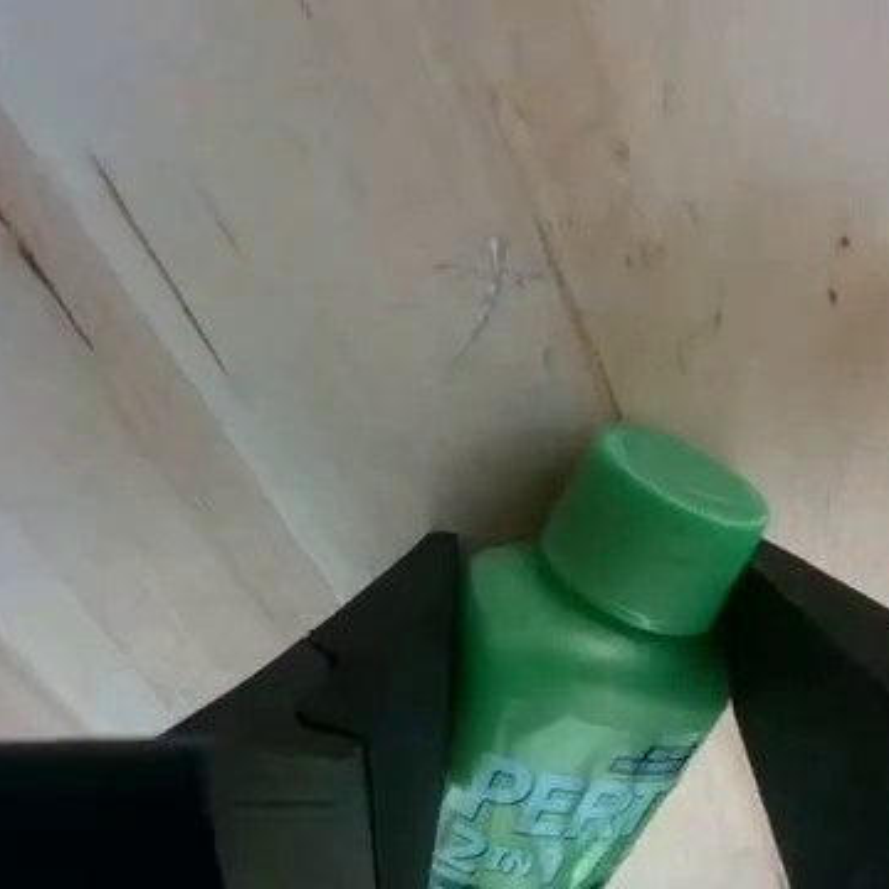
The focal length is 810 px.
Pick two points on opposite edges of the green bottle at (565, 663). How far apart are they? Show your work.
Real span ≈ 3.2 cm
Endpoints: (462, 641), (728, 699)
Span in the image = √((728 − 462)² + (699 − 641)²) = 272 px
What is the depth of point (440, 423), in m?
0.094
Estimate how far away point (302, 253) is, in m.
0.084
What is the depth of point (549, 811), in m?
0.090
